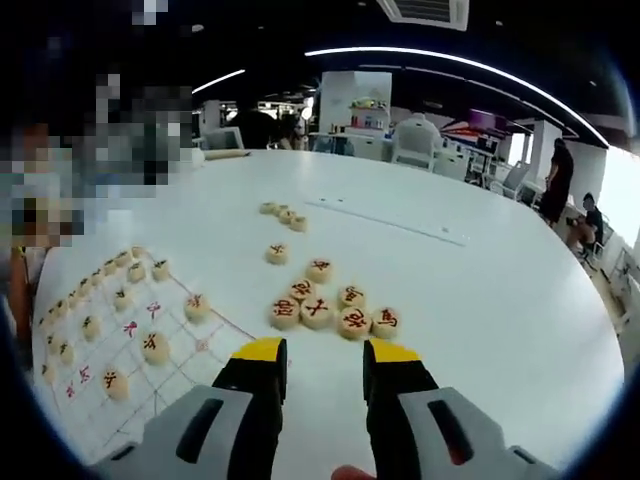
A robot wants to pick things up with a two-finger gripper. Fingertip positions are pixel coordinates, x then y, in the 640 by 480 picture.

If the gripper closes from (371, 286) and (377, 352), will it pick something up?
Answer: Yes

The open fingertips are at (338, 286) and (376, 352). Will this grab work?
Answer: Yes

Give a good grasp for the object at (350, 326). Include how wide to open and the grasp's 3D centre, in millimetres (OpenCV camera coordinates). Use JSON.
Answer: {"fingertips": [[358, 280], [375, 358]], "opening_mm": 89, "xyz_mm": [36, 63, 174]}

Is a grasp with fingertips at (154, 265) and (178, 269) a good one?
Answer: Yes

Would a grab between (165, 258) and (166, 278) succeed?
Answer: No

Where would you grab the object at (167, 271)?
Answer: [[146, 280], [177, 263]]

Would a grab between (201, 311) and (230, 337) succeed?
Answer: No

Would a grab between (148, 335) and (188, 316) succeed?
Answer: No

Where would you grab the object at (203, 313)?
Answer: [[177, 321], [219, 299]]

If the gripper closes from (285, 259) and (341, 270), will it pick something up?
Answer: No

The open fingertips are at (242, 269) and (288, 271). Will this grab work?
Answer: No

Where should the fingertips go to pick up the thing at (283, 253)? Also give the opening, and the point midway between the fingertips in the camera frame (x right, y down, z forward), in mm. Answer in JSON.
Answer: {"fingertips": [[258, 257], [297, 253]], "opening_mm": 46, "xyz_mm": [-54, 16, 242]}

